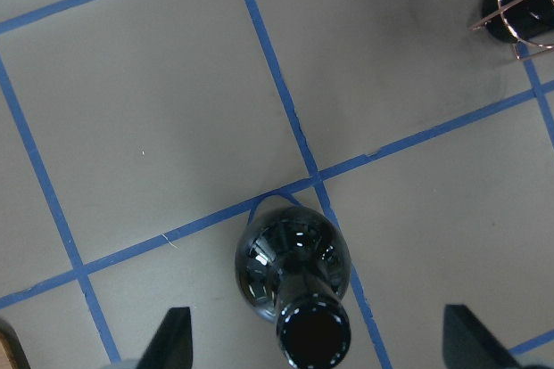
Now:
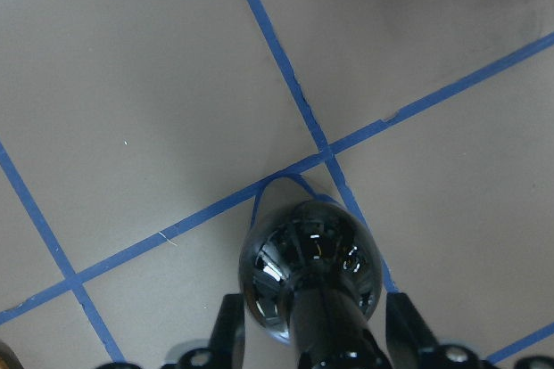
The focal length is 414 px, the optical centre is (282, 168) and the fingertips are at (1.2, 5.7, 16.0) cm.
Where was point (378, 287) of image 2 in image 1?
[345, 284]
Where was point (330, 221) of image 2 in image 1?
[313, 223]
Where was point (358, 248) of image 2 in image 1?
[333, 248]
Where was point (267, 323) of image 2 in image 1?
[256, 303]
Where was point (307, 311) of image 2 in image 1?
[290, 285]
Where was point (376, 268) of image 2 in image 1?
[345, 268]
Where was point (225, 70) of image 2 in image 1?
[235, 100]
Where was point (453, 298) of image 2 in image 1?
[419, 317]
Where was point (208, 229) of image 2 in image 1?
[206, 236]
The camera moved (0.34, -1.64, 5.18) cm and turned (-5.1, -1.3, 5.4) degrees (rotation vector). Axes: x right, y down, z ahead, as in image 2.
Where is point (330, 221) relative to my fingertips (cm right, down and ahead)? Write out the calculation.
Same point in image 1: (313, 223)
Lens distortion: small
Corrected for the turn = (313, 223) rotated by (5.1, 1.3, -5.4) degrees = (325, 182)
Parallax in y = 182 - 221 = -39 px
Pixels from centre = 182 - 168 = 14 px
Depth = (focal length · move down - pixels from centre · move ahead) / parallax = (414 · (-1.64) - 14 · 5.18) / (-39) = (-678.96 - 72.52) / (-39) = -751.48 / (-39) = 19.3 cm
Right of the camera = (x - centre x) · depth / focal length = (330 - 282) · 19.3 / 414 = 2.2 cm
Down from the camera = (y - centre y) · depth / focal length = (221 - 168) · 19.3 / 414 = 2.5 cm
From the fingertips = (right, down, depth) - fingertips = (2.2, 2.5, 19.3) - (1.2, 5.7, 16.0) = (1.0, -3.2, 3.3) cm
Between the fingers? no
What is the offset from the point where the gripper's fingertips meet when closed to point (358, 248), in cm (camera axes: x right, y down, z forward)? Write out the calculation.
Same point in image 1: (333, 248)
Lens distortion: small
Corrected for the turn = (333, 248) rotated by (5.1, 1.3, -5.4) degrees = (347, 205)
Parallax in y = 205 - 248 = -43 px
Pixels from centre = 205 - 168 = 37 px
Depth = (focal length · move down - pixels from centre · move ahead) / parallax = (414 · (-1.64) - 37 · 5.18) / (-43) = (-678.96 - 191.66) / (-43) = -870.62 / (-43) = 20.2 cm
Right of the camera = (x - centre x) · depth / focal length = (358 - 282) · 20.2 / 414 = 3.7 cm
Down from the camera = (y - centre y) · depth / focal length = (248 - 168) · 20.2 / 414 = 3.9 cm
From the fingertips = (right, down, depth) - fingertips = (3.7, 3.9, 20.2) - (1.2, 5.7, 16.0) = (2.5, -1.8, 4.2) cm
Between the fingers? no
